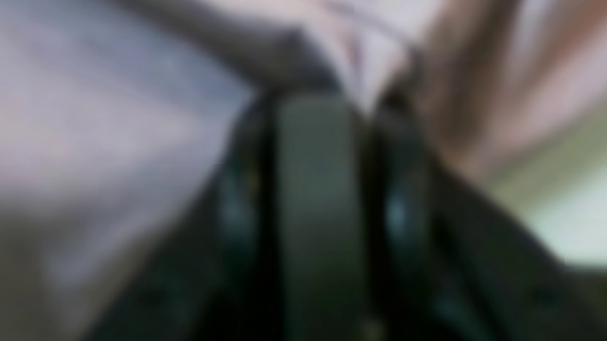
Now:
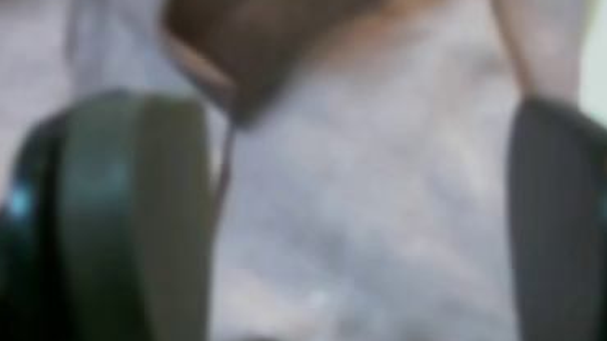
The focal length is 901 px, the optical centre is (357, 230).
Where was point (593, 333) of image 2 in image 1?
on the gripper
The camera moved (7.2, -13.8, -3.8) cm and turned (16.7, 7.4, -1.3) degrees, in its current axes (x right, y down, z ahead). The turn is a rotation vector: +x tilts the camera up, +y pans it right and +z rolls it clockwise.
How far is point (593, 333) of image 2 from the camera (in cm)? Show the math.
Match in image 1: it moves with the camera, so can't triangulate
Depth: about 8.7 cm
